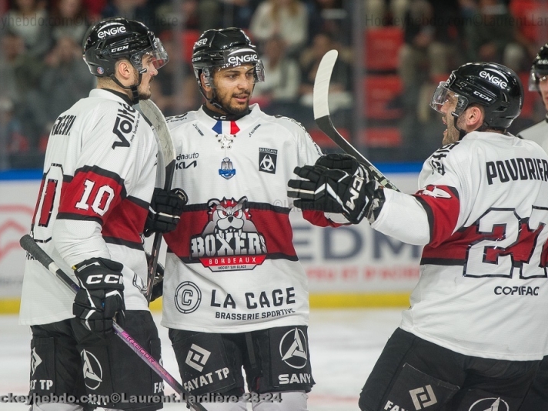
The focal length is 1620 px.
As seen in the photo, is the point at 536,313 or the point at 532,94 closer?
the point at 536,313

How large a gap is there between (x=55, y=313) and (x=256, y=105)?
1.28 metres

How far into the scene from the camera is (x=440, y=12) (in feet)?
46.4

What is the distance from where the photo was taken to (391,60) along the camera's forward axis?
13526 mm

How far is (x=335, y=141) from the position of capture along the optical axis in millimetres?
5446

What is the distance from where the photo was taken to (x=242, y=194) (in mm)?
5375

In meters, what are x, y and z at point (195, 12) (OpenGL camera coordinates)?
(-0.65, 1.60, -13.43)

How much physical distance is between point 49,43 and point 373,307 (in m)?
3.37

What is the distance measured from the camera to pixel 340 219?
536 centimetres

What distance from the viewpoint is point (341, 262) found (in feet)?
40.3

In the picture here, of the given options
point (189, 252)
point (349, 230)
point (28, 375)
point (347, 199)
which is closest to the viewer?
point (347, 199)

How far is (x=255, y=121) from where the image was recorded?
5.61m

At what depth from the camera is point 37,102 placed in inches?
499

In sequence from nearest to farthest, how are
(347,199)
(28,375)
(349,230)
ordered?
(347,199) < (28,375) < (349,230)

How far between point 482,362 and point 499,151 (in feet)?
1.99

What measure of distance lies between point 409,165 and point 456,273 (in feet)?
25.7

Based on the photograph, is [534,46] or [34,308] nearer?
[34,308]

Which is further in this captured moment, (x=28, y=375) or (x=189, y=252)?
(x=28, y=375)

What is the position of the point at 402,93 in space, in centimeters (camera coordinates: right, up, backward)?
(106, 92, -1337)

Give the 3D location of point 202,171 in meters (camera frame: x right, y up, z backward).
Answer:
(-0.24, 0.11, -5.42)

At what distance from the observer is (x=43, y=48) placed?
13.0 meters

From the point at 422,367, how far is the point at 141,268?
101 cm

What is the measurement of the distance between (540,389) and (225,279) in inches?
65.2
